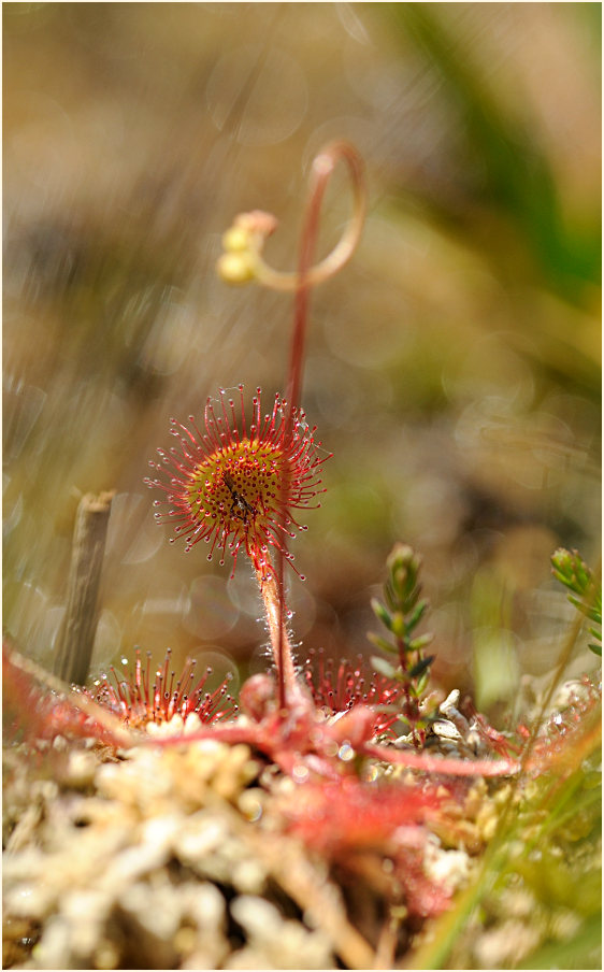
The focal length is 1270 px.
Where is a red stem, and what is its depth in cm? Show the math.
Position in the image: (302, 314)
Opposite edges: (281, 705), (332, 142)
Size in pixels = √((332 − 281)² + (705 − 142)²) = 565 px
Actual size ≈ 4.4 cm
Depth = focal length × actual size ÷ size in pixels = 1270 × 4.4 ÷ 565 = 9.9 cm
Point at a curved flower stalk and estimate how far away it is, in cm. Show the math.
Position in the image: (265, 225)
Opposite edges: (229, 283), (362, 174)
Size in pixels = √((362 − 229)² + (283 − 174)²) = 172 px
Actual size ≈ 1.4 cm
Depth = focal length × actual size ÷ size in pixels = 1270 × 1.4 ÷ 172 = 10.3 cm
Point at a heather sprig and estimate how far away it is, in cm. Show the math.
Position in the image: (403, 635)
Opposite edges: (397, 545), (418, 747)
Size in pixels = √((418 − 397)² + (747 − 545)²) = 203 px
Actual size ≈ 1.7 cm
Depth = focal length × actual size ÷ size in pixels = 1270 × 1.7 ÷ 203 = 10.6 cm
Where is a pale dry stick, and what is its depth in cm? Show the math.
Position in the image: (84, 587)
Opposite edges: (71, 682), (101, 492)
Size in pixels = √((101 − 71)² + (682 − 492)²) = 192 px
Actual size ≈ 1.7 cm
Depth = focal length × actual size ÷ size in pixels = 1270 × 1.7 ÷ 192 = 11.2 cm
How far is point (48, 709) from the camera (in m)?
0.108
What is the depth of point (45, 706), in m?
0.108
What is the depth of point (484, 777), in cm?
11.1
